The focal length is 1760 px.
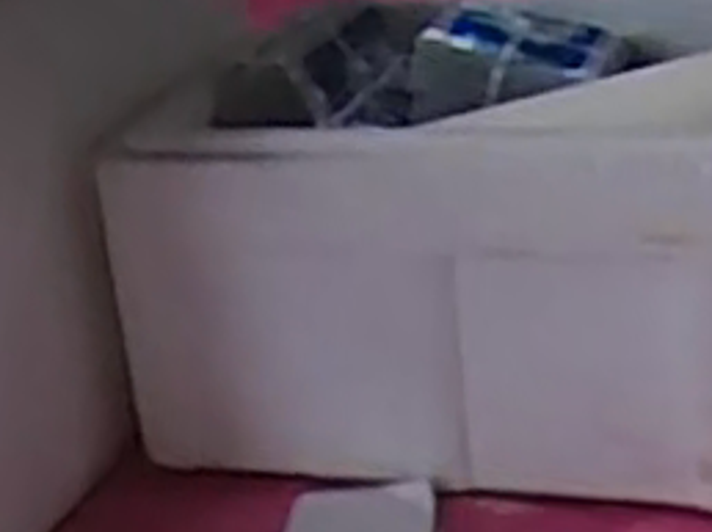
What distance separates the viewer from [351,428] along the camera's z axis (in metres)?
0.71

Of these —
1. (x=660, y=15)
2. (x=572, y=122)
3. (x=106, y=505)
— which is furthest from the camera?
(x=660, y=15)

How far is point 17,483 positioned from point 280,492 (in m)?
0.11

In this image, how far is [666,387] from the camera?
66.8 centimetres

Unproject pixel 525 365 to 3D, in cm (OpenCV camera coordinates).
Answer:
(6.5, 3.8, 68.1)

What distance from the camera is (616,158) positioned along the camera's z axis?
652mm

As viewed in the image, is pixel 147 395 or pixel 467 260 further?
pixel 147 395

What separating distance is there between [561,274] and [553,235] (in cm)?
1.5

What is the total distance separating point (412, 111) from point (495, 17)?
2.77 inches

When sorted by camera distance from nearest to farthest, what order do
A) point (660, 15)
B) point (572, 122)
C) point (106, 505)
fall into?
point (572, 122)
point (106, 505)
point (660, 15)

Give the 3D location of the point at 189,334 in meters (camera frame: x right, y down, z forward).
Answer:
(-0.068, 0.028, 0.714)

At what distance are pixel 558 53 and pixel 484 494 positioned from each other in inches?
8.45

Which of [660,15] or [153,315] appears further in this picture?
[660,15]

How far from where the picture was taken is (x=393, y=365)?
2.260ft

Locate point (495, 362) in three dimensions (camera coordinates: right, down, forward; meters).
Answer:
(0.054, 0.037, 0.682)

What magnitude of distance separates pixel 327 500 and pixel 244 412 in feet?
0.16

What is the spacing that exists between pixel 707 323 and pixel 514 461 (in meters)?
0.10

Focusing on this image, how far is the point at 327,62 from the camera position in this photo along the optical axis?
2.608 ft

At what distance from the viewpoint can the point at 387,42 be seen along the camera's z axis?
84.7cm

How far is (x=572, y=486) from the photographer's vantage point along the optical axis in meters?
0.70

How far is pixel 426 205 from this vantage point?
66.7cm

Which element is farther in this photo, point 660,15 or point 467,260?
point 660,15

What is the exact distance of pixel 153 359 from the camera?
72.9 cm
